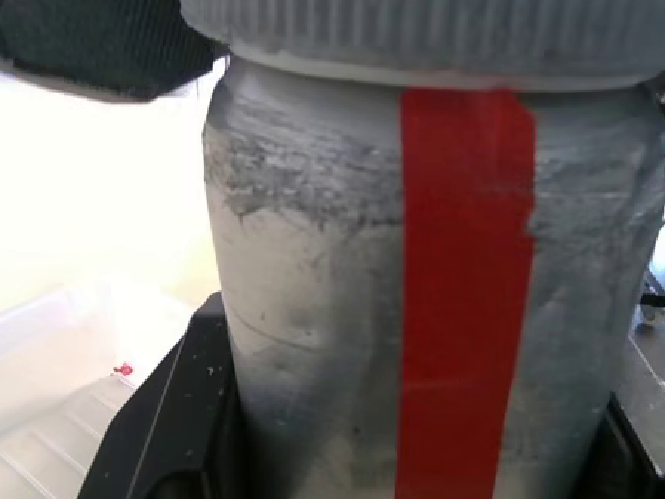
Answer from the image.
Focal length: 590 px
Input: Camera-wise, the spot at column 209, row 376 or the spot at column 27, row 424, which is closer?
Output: The spot at column 209, row 376.
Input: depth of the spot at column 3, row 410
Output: 23.3 cm.
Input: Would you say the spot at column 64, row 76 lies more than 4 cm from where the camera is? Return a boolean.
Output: True
